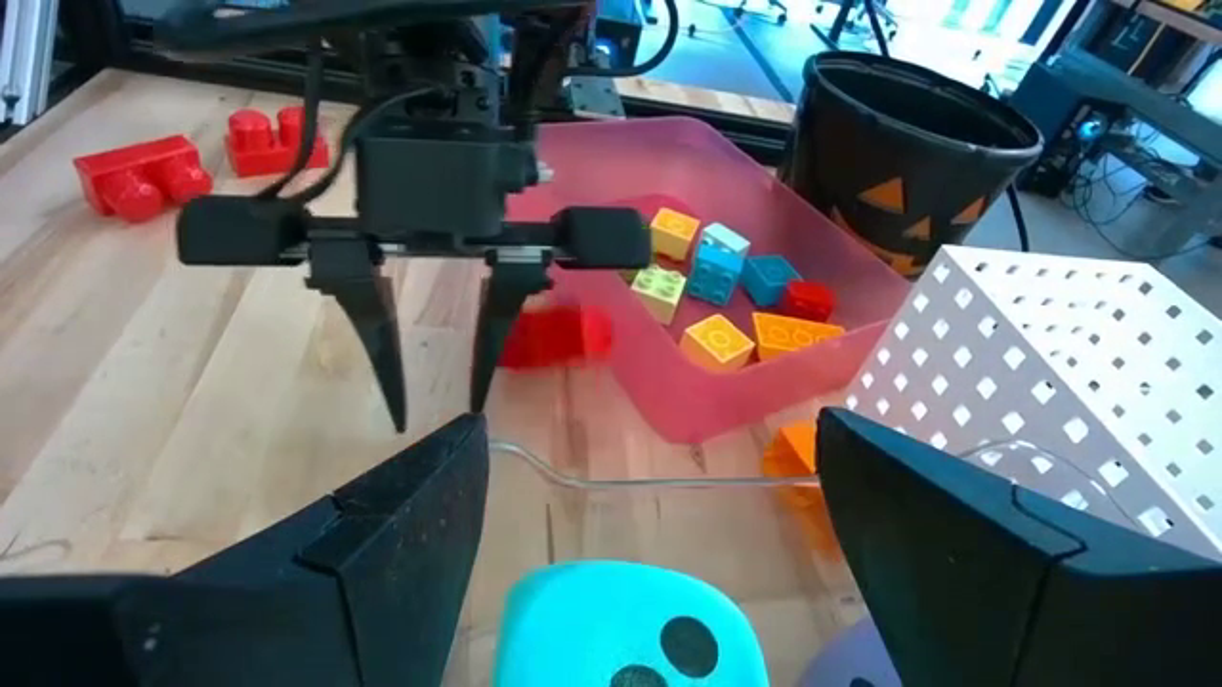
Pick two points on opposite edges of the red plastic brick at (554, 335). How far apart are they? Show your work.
True span ≈ 3.5 cm
Opposite edges: (551, 306), (558, 365)
Span in pixels = √((558 - 551)² + (365 - 306)²) = 59 px
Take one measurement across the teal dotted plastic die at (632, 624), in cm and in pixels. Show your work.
True span ≈ 7.6 cm
Opposite edges: (501, 624), (751, 624)
Span in pixels = 751 - 501 = 250 px
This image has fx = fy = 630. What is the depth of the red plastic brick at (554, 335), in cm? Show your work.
Depth = focal length × true span / span in pixels = 630 × 3.5 / 59 = 37.4 cm
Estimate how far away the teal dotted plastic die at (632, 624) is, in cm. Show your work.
Depth = focal length × true span / span in pixels = 630 × 7.6 / 250 = 19.2 cm
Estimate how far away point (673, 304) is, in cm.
40.7
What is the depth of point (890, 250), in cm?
45.0
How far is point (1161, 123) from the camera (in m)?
2.681
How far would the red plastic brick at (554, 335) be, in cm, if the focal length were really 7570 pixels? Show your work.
Depth = focal length × true span / span in pixels = 7570 × 3.5 / 59 = 449.1 cm
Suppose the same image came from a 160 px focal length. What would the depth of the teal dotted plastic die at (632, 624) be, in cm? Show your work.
Depth = focal length × true span / span in pixels = 160 × 7.6 / 250 = 4.9 cm
